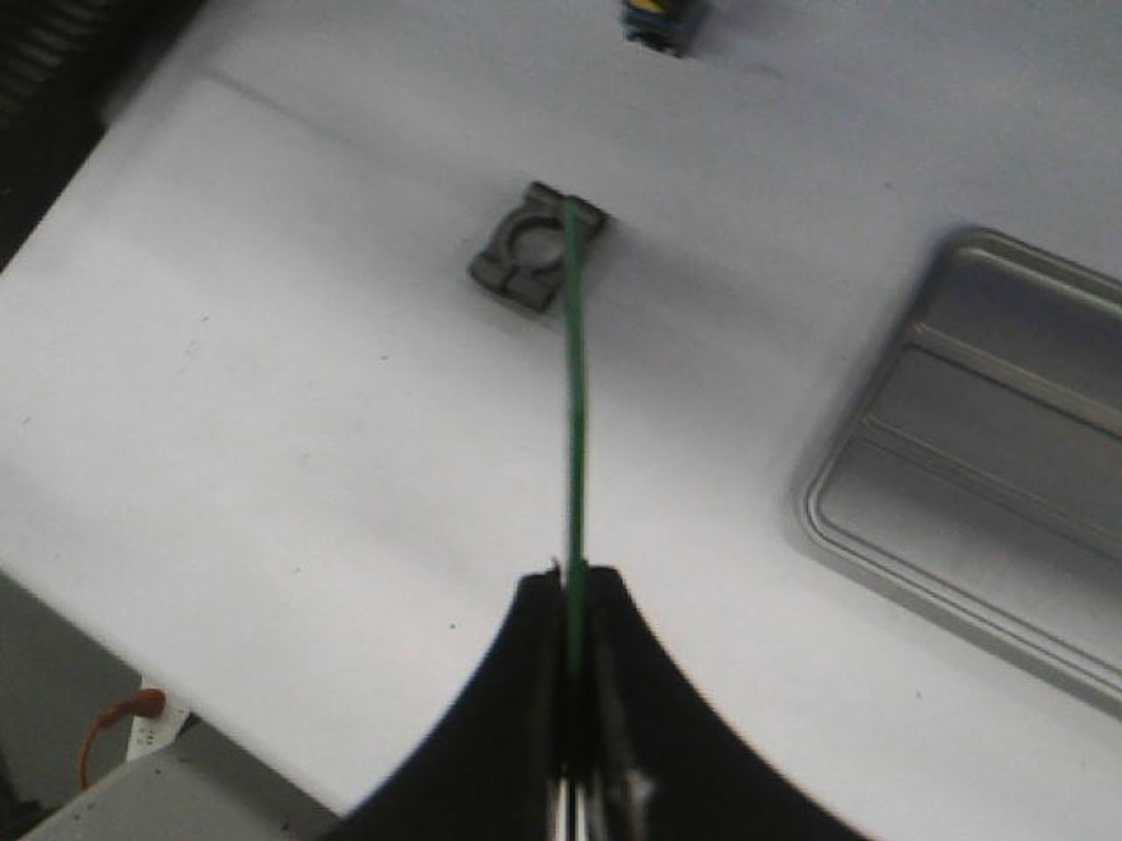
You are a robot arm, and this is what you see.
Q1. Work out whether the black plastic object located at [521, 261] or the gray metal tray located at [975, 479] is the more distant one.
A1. black plastic object

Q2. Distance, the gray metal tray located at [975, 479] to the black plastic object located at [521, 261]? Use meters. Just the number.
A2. 0.204

